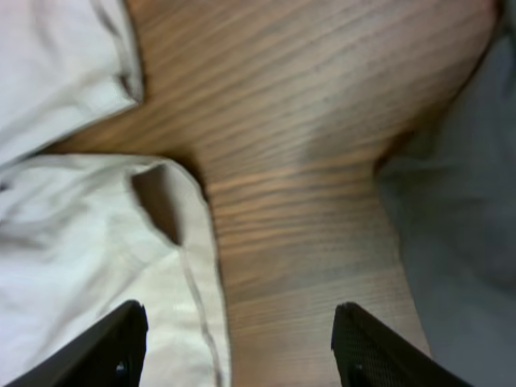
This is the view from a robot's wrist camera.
How far would my fingertips travel in a straight line to get to the beige cloth at x=32, y=243? Measure in mm.
282
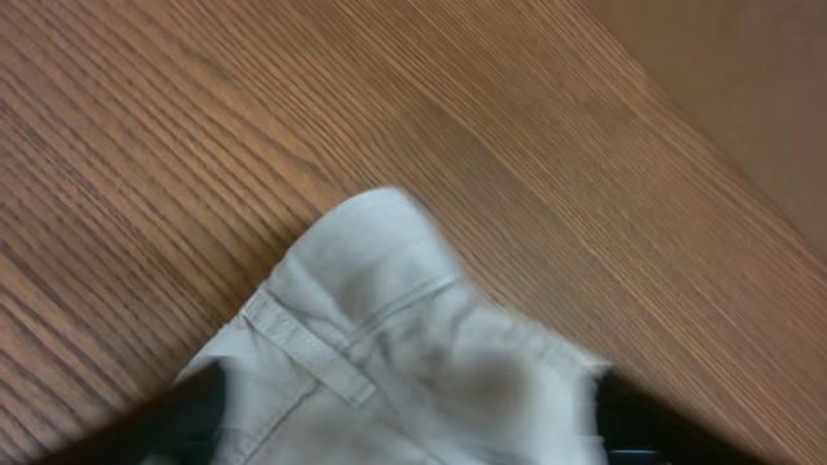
How far would my fingertips travel in a straight line to get to the grey cloth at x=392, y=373? Measure in mm.
106
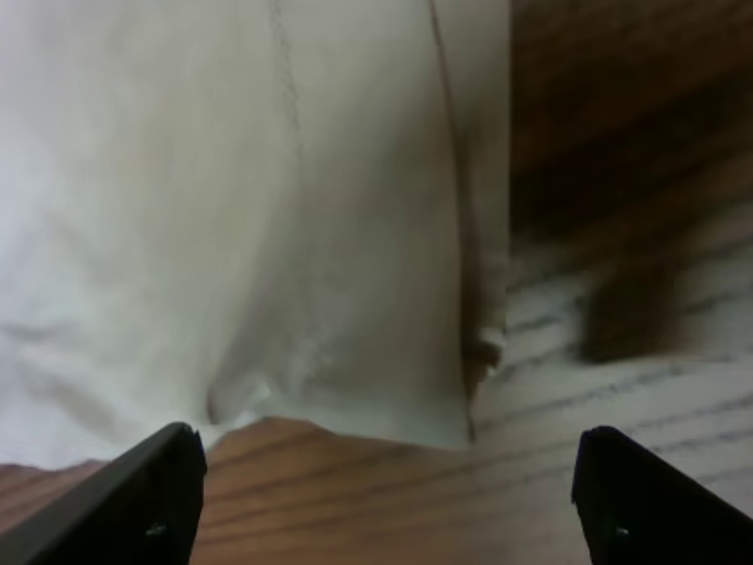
How far would my fingertips travel in a straight line to get to the beige cloth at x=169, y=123? Measure in mm.
78
